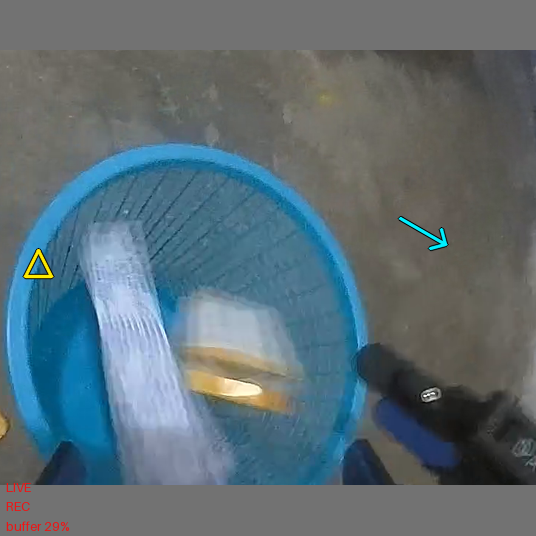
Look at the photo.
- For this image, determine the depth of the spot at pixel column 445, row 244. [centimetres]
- 94.0 cm.
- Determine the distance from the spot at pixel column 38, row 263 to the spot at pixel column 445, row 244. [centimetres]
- 88.8 cm.
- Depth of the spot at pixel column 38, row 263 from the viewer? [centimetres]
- 21.0 cm.
